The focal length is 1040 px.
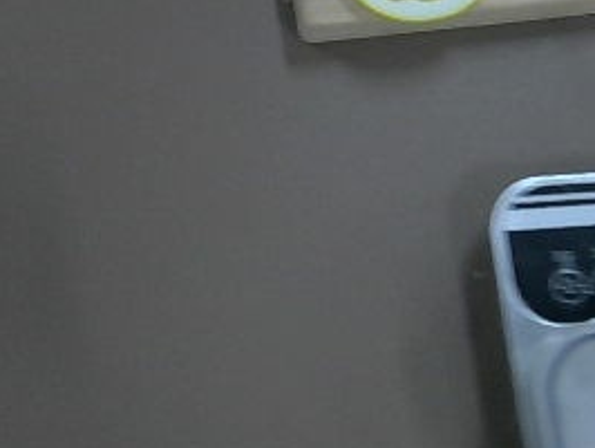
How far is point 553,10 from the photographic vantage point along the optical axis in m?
0.383

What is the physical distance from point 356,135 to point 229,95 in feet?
0.159

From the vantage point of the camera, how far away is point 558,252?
353 mm

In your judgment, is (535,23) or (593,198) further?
(535,23)

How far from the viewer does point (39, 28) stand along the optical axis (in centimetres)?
37.8

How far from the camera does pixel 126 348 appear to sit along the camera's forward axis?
0.357m

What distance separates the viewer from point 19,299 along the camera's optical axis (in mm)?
358

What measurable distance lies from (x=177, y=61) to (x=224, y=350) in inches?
4.18

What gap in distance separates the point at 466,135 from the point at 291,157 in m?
0.065

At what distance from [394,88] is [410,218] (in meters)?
0.049

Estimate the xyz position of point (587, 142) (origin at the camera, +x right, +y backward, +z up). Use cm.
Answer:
(10.8, -38.5, 3.0)

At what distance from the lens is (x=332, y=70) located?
0.383m

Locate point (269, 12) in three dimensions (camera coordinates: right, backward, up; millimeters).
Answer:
(-10, -386, 78)

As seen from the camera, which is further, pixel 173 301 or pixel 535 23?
pixel 535 23

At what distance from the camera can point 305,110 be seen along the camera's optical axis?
0.379 m

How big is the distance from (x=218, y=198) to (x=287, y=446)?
0.295 feet

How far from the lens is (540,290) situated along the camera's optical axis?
1.145 feet

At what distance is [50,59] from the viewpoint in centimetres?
37.6

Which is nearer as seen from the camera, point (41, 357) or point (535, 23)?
point (41, 357)

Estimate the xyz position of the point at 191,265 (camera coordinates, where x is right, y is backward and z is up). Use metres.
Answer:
(-0.037, -0.365, -0.015)

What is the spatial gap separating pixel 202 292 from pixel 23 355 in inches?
2.51
